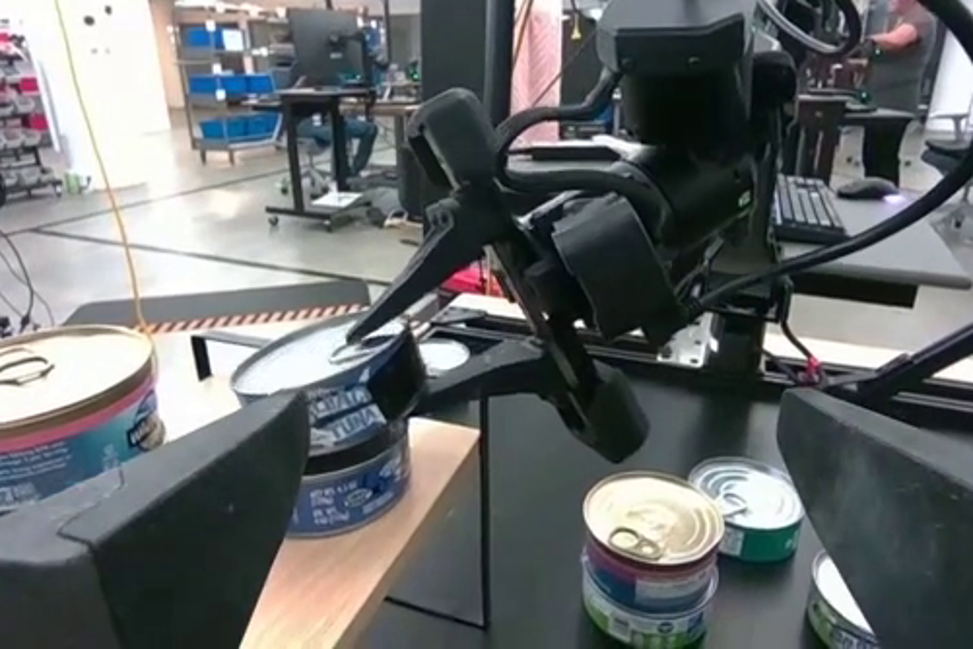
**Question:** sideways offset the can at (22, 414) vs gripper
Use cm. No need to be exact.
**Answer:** left: 17 centimetres

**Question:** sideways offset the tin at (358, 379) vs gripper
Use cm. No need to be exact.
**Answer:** left: 7 centimetres

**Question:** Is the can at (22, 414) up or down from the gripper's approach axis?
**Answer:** down

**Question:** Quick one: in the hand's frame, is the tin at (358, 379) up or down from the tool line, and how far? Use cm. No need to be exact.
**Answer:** down: 7 centimetres

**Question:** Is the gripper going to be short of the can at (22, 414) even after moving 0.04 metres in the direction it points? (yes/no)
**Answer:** yes

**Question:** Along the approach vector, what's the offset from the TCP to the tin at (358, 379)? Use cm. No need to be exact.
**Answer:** ~15 centimetres

